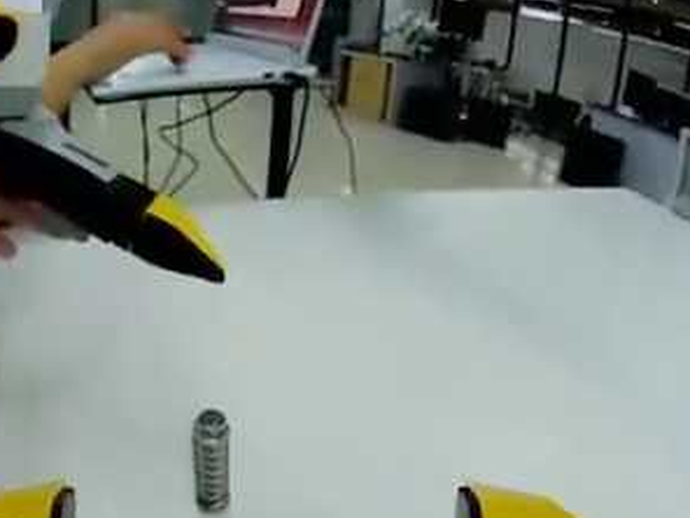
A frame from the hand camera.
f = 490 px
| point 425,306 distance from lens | 411 mm |
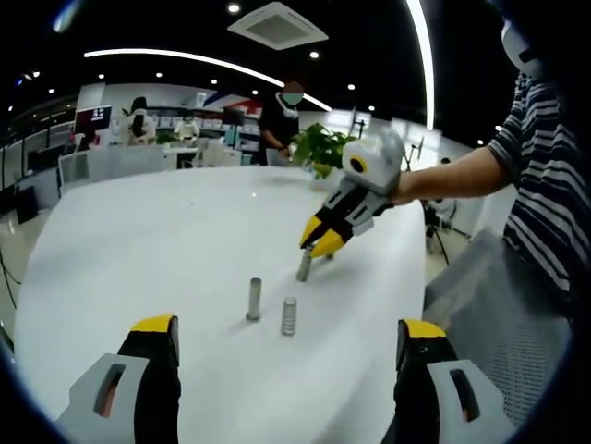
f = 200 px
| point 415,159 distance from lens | 3415 mm |
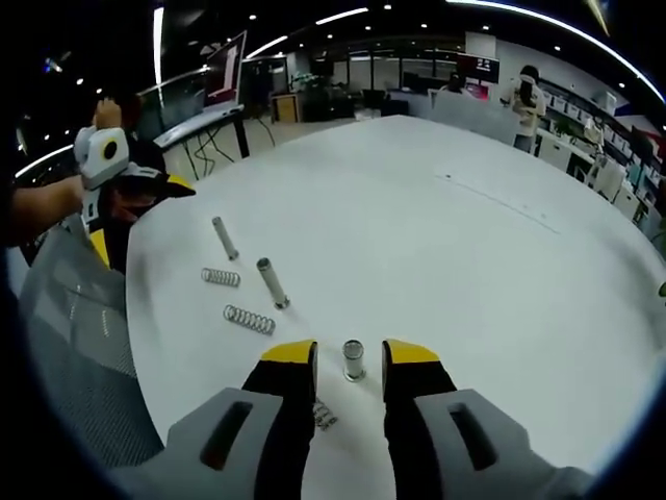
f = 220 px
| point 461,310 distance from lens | 184 mm |
